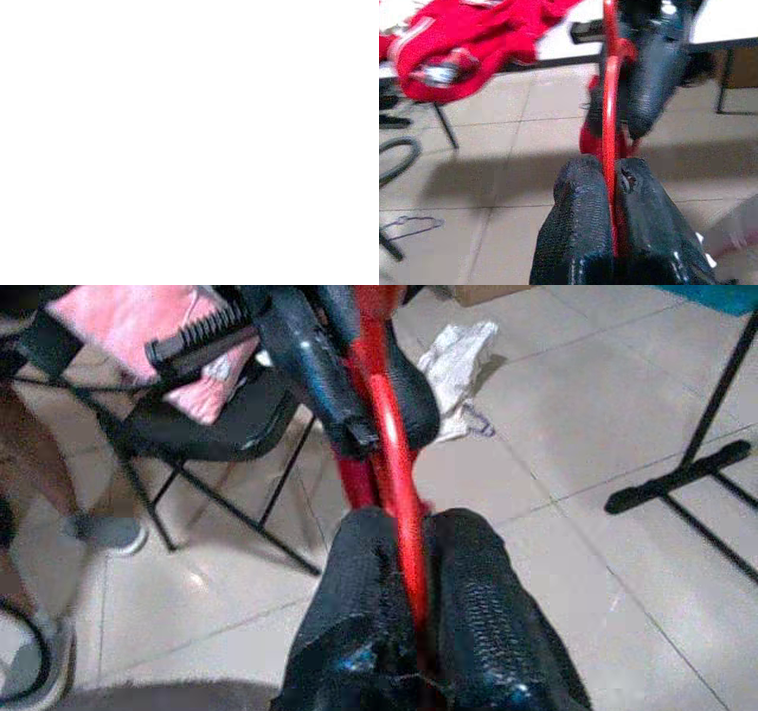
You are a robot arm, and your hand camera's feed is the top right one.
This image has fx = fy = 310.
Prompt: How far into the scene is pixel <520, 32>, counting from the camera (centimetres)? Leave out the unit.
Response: 50.6

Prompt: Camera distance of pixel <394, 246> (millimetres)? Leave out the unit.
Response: 1024

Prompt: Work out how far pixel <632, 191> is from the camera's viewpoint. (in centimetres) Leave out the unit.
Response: 7.1

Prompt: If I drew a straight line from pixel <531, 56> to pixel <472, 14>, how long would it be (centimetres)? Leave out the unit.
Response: 14.5

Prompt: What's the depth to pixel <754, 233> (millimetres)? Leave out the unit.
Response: 410

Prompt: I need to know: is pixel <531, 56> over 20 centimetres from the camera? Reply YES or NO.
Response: YES

